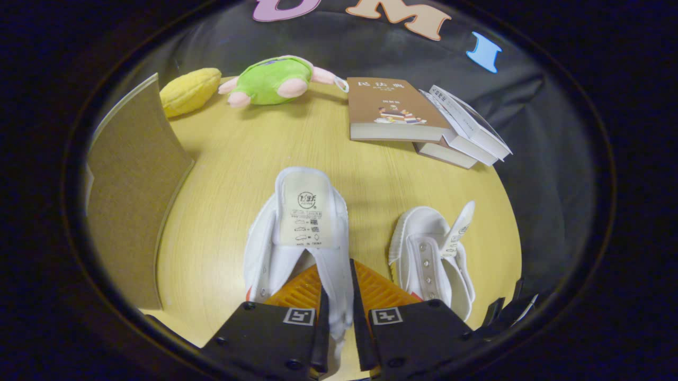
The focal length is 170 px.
What's the length of the vector from the counter at (x=228, y=174) to the point at (x=433, y=295)? A rough figure will do.
27 cm
Estimate the distance that separates the point at (x=383, y=175) and the point at (x=271, y=98). A rough figure will do.
23 cm
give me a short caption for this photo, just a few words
gripper reaching for white sneakers
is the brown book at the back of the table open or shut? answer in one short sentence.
the brown book is shut.
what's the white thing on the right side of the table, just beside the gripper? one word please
shoe
